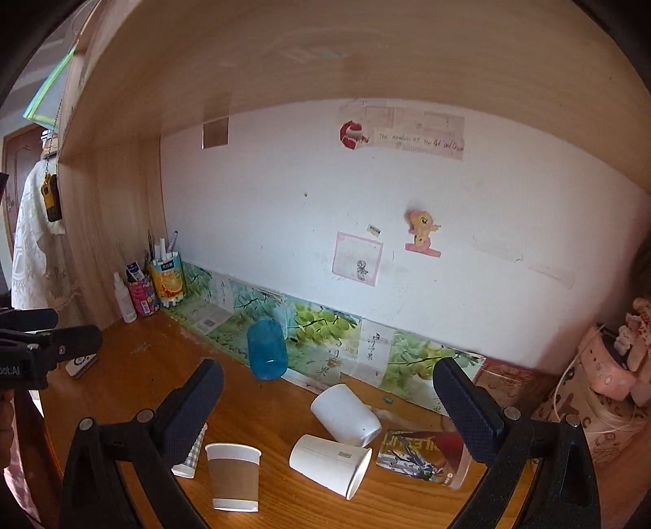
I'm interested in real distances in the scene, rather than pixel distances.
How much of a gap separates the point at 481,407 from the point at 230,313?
0.582 m

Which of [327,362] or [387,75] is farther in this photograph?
[327,362]

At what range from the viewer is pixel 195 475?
23.2cm

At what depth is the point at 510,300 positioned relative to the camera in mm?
284

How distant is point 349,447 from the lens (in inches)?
9.94

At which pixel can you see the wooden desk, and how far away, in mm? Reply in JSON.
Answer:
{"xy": [285, 411], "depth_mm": 356}

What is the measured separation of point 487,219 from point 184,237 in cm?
63.5

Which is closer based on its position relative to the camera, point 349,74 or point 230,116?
point 349,74

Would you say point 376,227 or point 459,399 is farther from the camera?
point 376,227

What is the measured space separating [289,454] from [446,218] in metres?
0.379

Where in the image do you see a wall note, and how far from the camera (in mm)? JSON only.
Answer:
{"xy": [421, 140], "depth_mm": 259}

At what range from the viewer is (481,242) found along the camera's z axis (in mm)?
277

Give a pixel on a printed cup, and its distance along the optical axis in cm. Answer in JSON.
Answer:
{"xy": [423, 458], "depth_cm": 22.7}

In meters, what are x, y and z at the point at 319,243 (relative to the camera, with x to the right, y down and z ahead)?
(-0.016, -0.069, 0.389)

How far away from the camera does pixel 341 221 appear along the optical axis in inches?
14.04

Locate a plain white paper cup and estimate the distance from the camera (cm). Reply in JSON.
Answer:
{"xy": [330, 465], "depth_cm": 23.1}

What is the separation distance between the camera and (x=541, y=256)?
0.240 metres

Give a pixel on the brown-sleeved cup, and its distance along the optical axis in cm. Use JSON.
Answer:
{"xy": [234, 476], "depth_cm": 20.6}

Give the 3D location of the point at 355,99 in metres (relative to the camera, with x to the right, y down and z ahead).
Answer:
(0.034, -0.252, 0.267)

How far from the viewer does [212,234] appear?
497mm

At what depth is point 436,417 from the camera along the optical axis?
0.347 metres

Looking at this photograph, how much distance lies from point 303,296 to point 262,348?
0.118 metres
